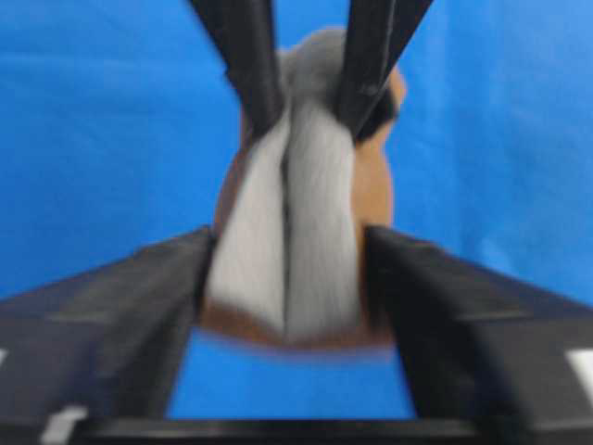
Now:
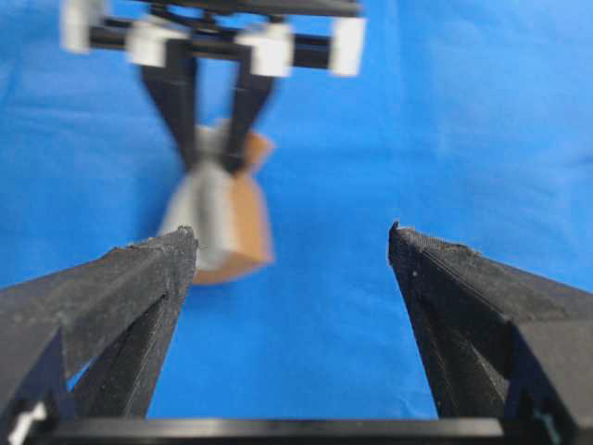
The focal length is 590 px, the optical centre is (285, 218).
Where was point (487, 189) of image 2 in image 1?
[548, 164]
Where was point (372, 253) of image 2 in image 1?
hidden
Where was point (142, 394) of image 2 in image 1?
on the gripper
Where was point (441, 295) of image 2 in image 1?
on the gripper
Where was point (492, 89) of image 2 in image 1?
[564, 17]
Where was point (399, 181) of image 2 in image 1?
[436, 154]
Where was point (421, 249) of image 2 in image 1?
on the gripper
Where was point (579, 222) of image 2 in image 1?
out of view
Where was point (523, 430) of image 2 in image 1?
on the gripper
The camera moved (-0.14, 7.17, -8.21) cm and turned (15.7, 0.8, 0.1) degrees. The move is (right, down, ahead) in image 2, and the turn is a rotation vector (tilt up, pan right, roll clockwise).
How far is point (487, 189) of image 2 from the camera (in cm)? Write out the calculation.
Match in image 1: (548, 164)
Lens distortion: small
With the camera's turn undone = (548, 164) rotated by (-15.7, -0.8, -0.1) degrees = (541, 326)
Shift in y = 326 - 189 = 137 px
Pixels from centre = 326 - 218 = 108 px
Depth = (focal length * move down - pixels from centre * move ahead) / shift = (590 * 7.17 - 108 * (-8.21)) / 137 = (4230.3 - (-886.68)) / 137 = 5116.98 / 137 = 37.4 cm
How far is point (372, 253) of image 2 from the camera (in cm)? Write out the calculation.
Match in image 1: hidden, so can't triangulate
Depth: about 34.6 cm
